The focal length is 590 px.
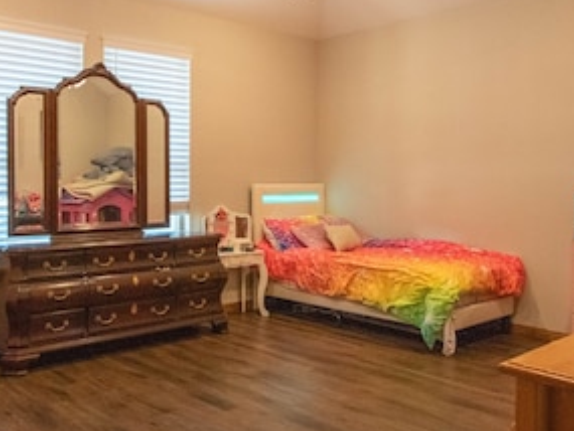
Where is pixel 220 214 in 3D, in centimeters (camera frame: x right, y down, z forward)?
(-61, -1, 528)

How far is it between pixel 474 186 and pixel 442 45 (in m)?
1.29

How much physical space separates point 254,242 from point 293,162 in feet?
3.54

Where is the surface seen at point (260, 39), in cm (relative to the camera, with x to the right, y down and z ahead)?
(-28, -175, 585)

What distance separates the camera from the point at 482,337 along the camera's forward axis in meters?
5.03

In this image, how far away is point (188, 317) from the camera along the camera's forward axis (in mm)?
4534

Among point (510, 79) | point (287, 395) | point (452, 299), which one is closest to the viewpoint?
point (287, 395)

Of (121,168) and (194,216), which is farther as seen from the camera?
(194,216)

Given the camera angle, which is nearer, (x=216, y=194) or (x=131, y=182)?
(x=131, y=182)

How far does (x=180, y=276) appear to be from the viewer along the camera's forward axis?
14.6ft

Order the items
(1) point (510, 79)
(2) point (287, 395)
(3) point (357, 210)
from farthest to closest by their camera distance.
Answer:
(3) point (357, 210) → (1) point (510, 79) → (2) point (287, 395)

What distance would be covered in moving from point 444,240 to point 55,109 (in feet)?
11.8

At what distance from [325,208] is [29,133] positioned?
3.37m

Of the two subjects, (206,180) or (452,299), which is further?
(206,180)

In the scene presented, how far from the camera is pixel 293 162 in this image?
20.6 feet

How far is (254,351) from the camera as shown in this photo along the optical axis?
437cm

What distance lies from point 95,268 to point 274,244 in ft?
6.72

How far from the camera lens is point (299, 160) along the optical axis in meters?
6.34

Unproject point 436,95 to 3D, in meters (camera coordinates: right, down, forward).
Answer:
(1.29, -1.10, 5.68)

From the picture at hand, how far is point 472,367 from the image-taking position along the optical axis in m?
4.26

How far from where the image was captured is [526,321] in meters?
5.30

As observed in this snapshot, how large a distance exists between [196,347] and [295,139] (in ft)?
8.81

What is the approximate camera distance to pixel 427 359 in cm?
437
